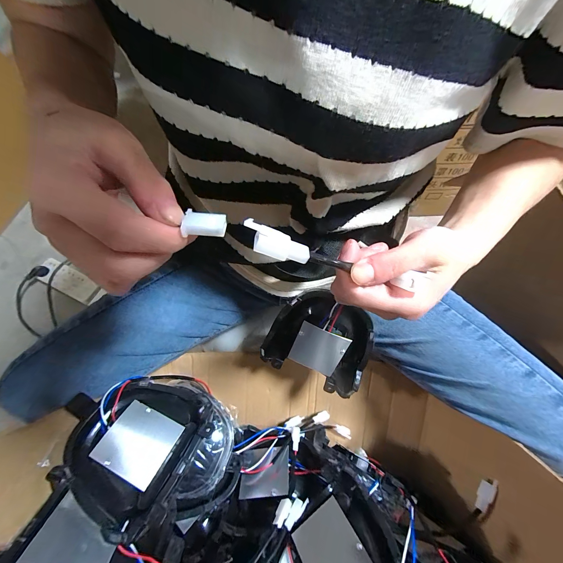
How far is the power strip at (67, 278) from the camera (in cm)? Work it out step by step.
Edge pixels: (40, 265), (100, 297)
Real size ≈ 21.7 cm
Size in the image = √((100 - 40)² + (297 - 265)²) = 68 px
Focal length ≈ 260 px
Depth = focal length · real size / size in the image = 260 · 21.7 / 68 = 83.0 cm
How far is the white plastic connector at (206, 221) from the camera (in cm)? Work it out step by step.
Edge pixels: (181, 222), (226, 229)
Real size ≈ 2.2 cm
Size in the image = √((226 - 181)² + (229 - 222)²) = 46 px
Depth = focal length · real size / size in the image = 260 · 2.2 / 46 = 12.4 cm
